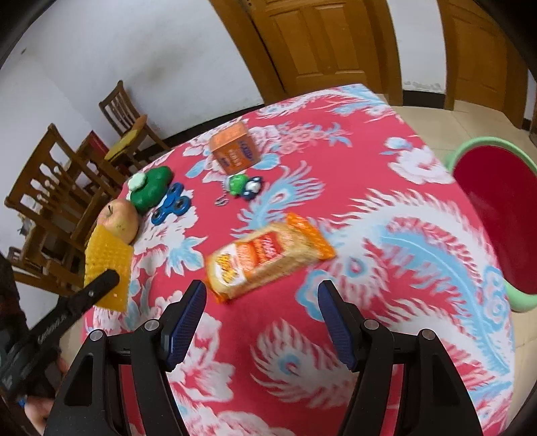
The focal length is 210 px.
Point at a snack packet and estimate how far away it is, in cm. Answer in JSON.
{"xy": [268, 257], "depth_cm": 14.9}
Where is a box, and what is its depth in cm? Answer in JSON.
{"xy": [235, 147], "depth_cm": 22.2}
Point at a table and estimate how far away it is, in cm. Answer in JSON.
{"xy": [385, 167], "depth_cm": 17.1}
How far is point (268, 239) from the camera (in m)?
0.158
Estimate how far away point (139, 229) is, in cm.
28.5
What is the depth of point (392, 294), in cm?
11.8
